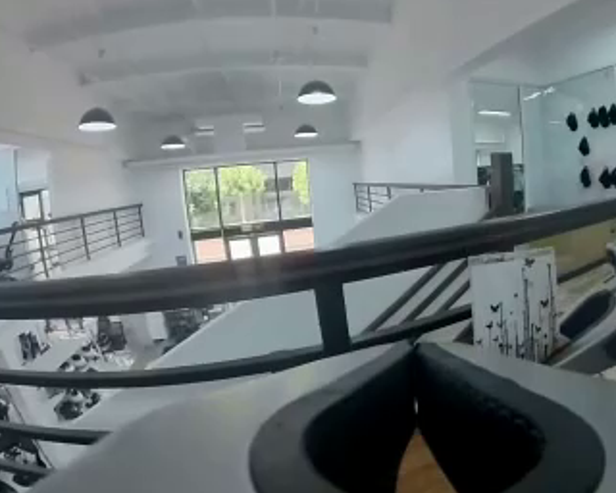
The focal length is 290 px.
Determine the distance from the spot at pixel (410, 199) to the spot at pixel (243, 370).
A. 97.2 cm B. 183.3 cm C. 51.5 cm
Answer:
B
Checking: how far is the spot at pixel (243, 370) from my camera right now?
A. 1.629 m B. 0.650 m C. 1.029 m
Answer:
B
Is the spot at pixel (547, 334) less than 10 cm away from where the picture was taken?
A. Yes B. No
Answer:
B
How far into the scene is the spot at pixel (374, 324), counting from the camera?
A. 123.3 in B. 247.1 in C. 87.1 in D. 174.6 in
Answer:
C
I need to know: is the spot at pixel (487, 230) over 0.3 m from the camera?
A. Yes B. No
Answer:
A
